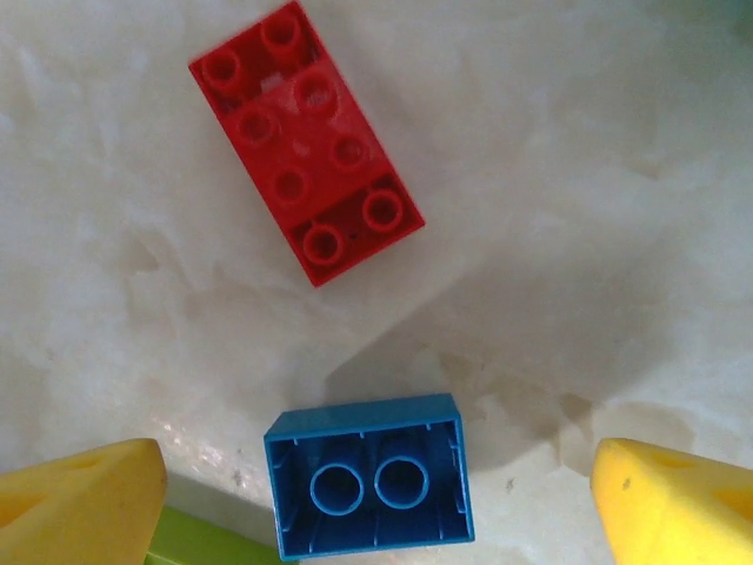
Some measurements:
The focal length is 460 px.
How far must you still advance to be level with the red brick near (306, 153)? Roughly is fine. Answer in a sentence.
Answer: Along the gripper's pointing direction, the red brick near (306, 153) lies ahead of the fingertips by 4cm.
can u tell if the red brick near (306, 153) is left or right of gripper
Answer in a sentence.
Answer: With respect to the fingers, the red brick near (306, 153) is located on the left.
